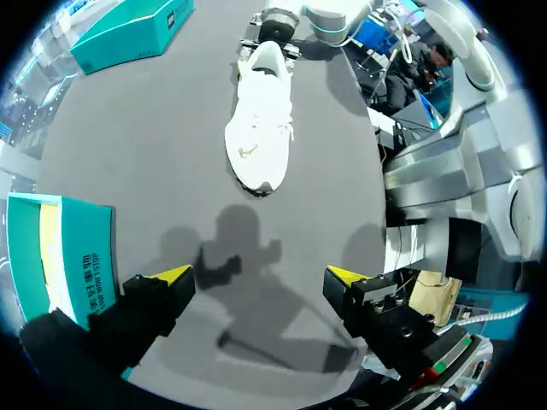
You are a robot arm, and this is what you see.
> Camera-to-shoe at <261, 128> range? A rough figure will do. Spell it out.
Twenty-six centimetres.
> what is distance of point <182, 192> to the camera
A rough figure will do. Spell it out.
Twenty-nine centimetres.
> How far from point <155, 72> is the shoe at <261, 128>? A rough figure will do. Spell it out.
Thirty-four centimetres.
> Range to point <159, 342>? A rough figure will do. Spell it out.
Twenty-three centimetres.
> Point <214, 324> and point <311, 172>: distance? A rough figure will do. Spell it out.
Thirty-five centimetres.
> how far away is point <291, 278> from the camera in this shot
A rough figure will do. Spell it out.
Thirty-two centimetres.
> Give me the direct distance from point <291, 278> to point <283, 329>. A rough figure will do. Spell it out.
Eleven centimetres.
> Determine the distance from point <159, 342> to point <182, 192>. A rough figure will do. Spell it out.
Thirty-one centimetres.
